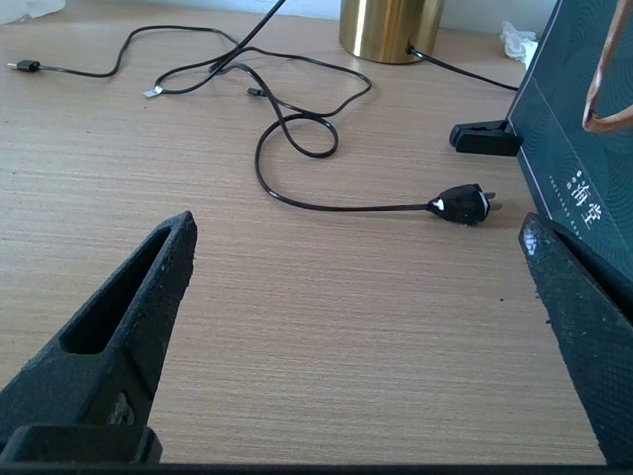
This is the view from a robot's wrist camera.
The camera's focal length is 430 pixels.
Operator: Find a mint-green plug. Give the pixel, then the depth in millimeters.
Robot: Mint-green plug not found.
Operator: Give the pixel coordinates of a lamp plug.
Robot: x=461, y=204
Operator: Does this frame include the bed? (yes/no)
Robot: No.
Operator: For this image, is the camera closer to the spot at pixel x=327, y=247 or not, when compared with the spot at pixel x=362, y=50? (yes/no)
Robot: Yes.
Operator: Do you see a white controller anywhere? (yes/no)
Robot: No.
